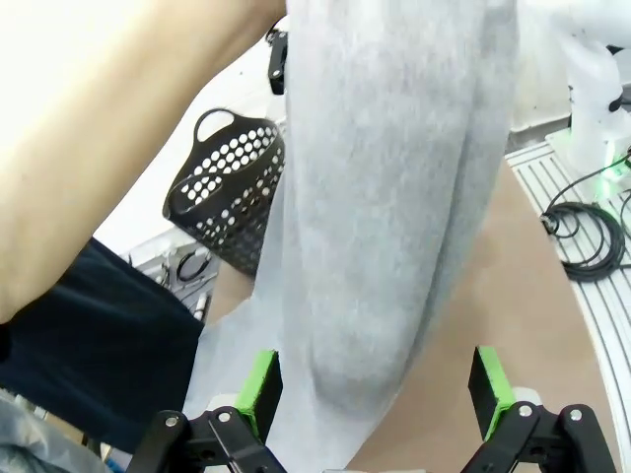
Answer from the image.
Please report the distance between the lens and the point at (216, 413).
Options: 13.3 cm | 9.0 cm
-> 9.0 cm
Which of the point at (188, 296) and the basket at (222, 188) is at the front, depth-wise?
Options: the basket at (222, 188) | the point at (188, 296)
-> the basket at (222, 188)
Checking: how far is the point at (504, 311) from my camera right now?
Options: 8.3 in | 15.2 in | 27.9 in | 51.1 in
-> 15.2 in
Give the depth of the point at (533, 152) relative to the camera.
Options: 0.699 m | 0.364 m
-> 0.699 m
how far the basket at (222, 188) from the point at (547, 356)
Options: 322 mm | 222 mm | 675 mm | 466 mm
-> 466 mm
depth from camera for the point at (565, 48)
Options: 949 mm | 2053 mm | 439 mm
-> 439 mm
